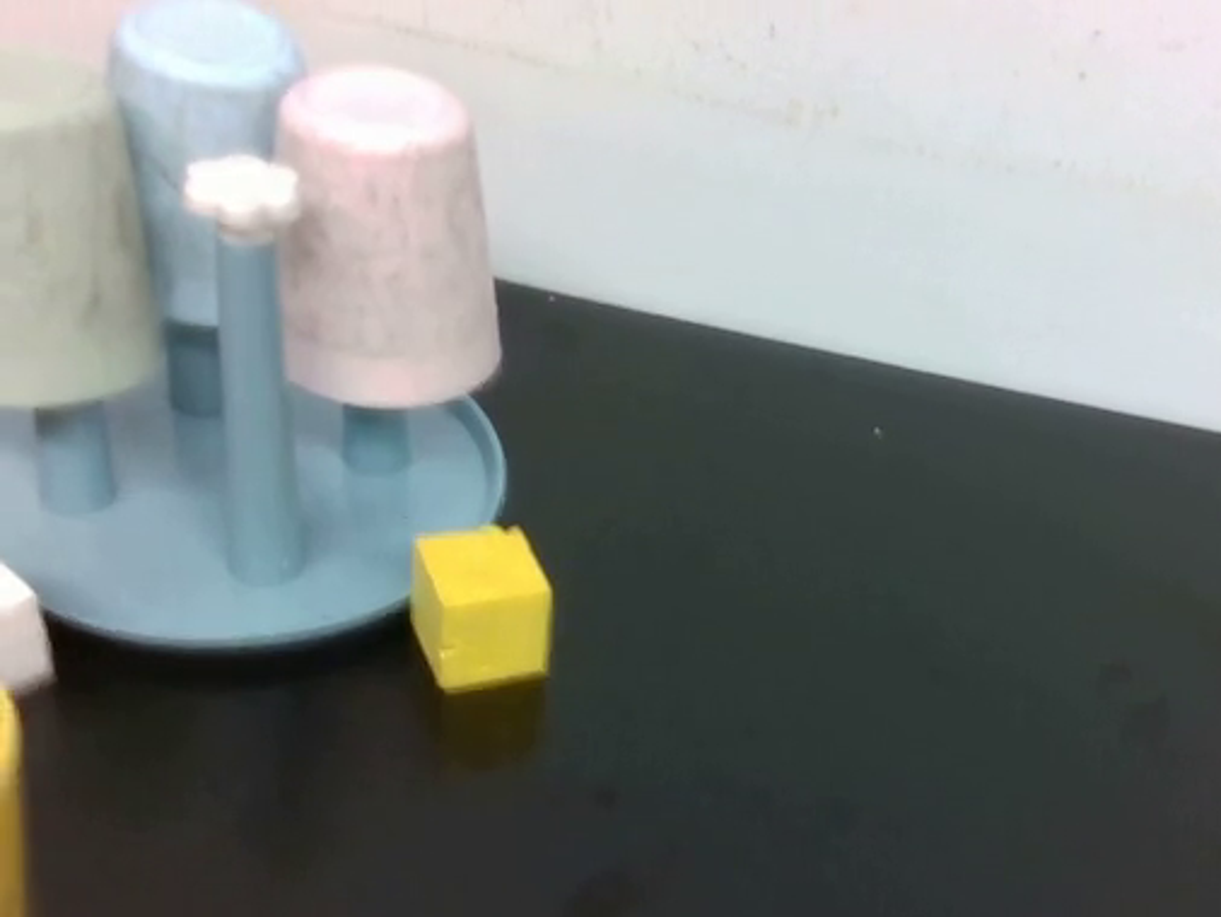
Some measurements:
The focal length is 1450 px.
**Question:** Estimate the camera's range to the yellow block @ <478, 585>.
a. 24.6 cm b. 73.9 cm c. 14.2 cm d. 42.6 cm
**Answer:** d.

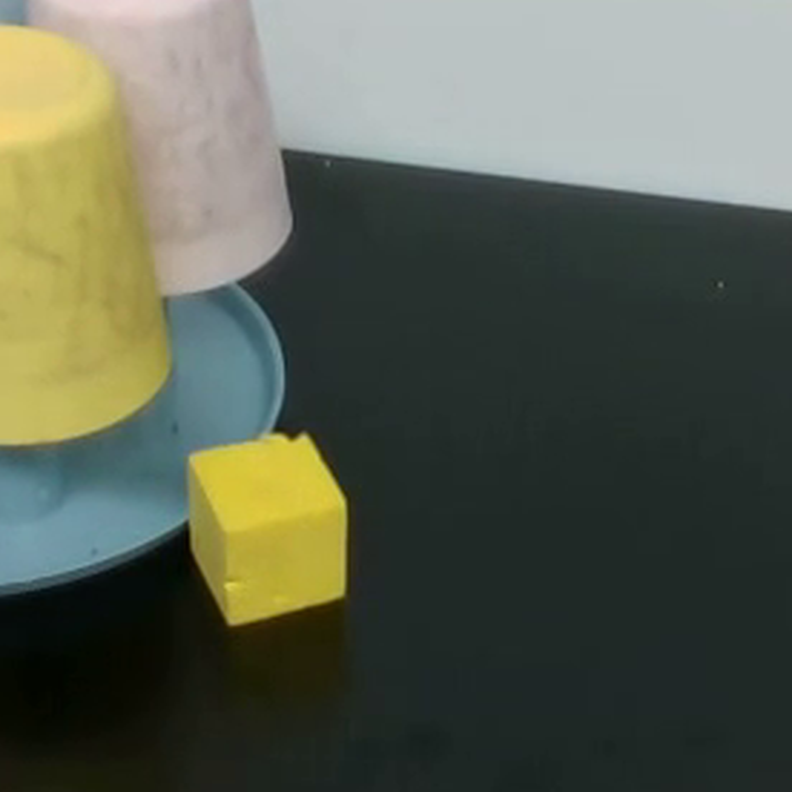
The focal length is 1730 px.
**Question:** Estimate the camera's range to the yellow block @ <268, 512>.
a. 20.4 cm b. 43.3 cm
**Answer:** b.

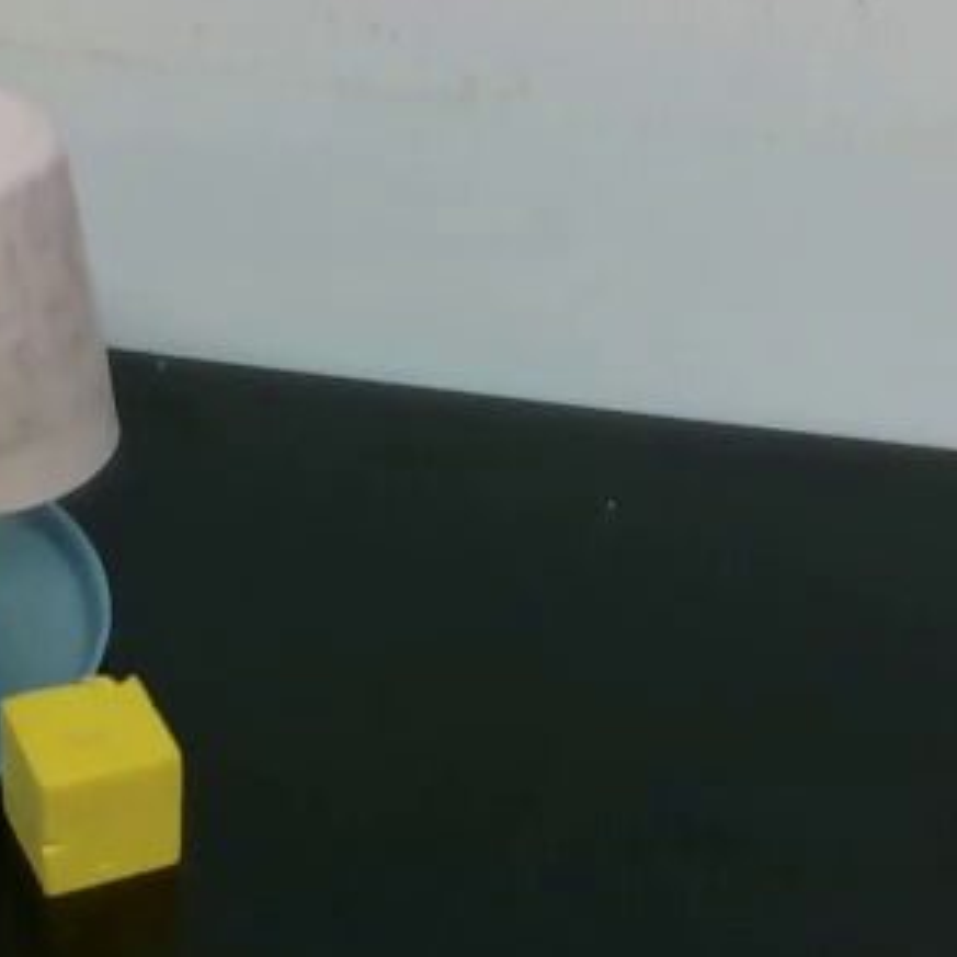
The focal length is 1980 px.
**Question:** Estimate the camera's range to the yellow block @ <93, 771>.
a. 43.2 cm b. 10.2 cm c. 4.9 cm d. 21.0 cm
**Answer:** a.

